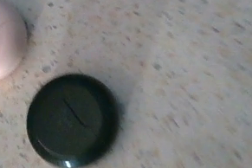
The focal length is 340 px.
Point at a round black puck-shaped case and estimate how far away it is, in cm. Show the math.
Pixel: (72, 120)
Edge pixels: (51, 164), (94, 79)
Size in the image = √((94 − 51)² + (164 − 79)²) = 95 px
True size ≈ 4.8 cm
Distance from the camera = focal length × true size ÷ size in the image = 340 × 4.8 ÷ 95 = 17.2 cm
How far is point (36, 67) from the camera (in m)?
0.197
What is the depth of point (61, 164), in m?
0.172
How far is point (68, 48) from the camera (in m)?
0.193
